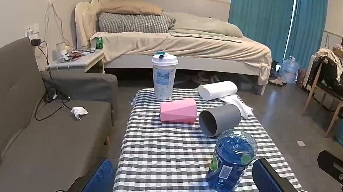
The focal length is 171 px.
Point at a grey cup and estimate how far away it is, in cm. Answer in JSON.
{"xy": [219, 119], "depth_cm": 40.4}
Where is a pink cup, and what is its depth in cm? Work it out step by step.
Pixel: (178, 110)
Edges: (159, 110), (196, 110)
Apparent span = 196 - 159 = 37 px
Real span ≈ 9.9 cm
Distance from the camera = focal length · real span / apparent span = 171 · 9.9 / 37 = 45.8 cm
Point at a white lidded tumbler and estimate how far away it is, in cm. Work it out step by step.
Pixel: (165, 77)
Edges: (153, 75), (174, 78)
Apparent span = √((174 - 153)² + (78 - 75)²) = 21 px
Real span ≈ 7.2 cm
Distance from the camera = focal length · real span / apparent span = 171 · 7.2 / 21 = 58.6 cm
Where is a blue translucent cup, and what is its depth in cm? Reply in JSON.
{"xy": [230, 162], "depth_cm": 25.0}
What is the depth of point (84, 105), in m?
0.870
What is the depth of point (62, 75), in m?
0.858
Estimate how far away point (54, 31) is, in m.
1.000
